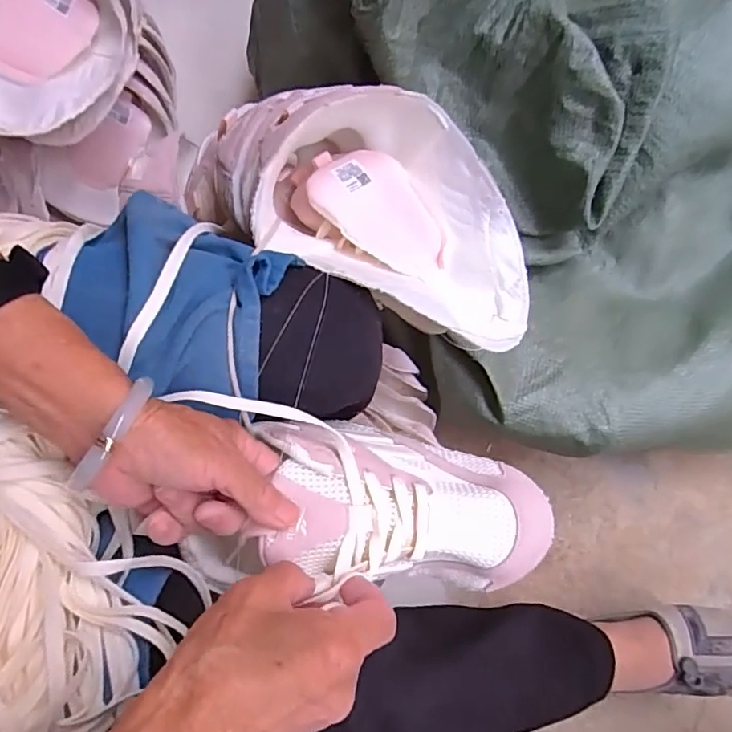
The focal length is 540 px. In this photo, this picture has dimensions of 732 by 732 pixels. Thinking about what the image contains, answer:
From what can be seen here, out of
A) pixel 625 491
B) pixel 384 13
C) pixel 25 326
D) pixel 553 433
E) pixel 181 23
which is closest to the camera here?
pixel 25 326

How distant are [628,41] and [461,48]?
0.163 metres

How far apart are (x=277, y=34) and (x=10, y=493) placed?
53.3 cm

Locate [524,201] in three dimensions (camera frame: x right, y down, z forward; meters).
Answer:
(0.186, -0.194, 0.633)

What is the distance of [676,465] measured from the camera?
0.709m

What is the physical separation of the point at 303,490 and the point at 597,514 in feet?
1.700

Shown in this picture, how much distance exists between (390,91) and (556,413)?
0.339 m

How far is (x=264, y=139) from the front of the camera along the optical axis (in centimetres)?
38.0

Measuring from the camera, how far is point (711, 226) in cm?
64.6

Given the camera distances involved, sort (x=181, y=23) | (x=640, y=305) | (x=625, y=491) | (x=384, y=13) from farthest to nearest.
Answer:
(x=181, y=23) > (x=625, y=491) > (x=640, y=305) > (x=384, y=13)

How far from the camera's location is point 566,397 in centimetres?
54.4

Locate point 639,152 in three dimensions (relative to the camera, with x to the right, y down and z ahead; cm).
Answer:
(28.3, -22.2, 55.9)

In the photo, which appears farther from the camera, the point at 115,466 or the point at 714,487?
the point at 714,487

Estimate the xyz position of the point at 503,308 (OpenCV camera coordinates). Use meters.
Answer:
(0.105, -0.044, 0.411)

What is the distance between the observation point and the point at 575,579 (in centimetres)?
67.7

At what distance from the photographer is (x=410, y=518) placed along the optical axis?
0.338 meters

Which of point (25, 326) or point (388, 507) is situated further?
point (388, 507)

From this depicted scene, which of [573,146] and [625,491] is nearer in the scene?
[573,146]

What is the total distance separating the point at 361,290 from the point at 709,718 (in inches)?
27.42

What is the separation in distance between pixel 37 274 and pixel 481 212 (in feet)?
0.989

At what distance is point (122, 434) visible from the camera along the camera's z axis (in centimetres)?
26.3

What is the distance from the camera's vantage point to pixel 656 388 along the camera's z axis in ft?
1.821

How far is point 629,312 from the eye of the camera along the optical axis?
2.059 ft
